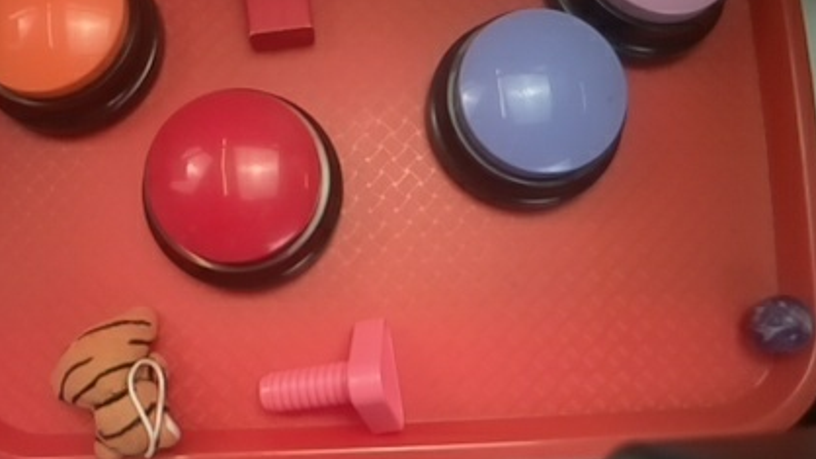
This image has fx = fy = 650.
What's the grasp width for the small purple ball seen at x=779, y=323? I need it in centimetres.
3.0cm.
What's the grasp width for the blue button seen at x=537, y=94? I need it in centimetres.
7.8cm.
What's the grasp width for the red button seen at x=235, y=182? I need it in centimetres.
8.3cm.
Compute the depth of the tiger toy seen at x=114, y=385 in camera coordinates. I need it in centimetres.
26.1cm.
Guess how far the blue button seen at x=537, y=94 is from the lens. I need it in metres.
0.265m.
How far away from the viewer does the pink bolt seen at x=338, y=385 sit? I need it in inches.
10.7in.
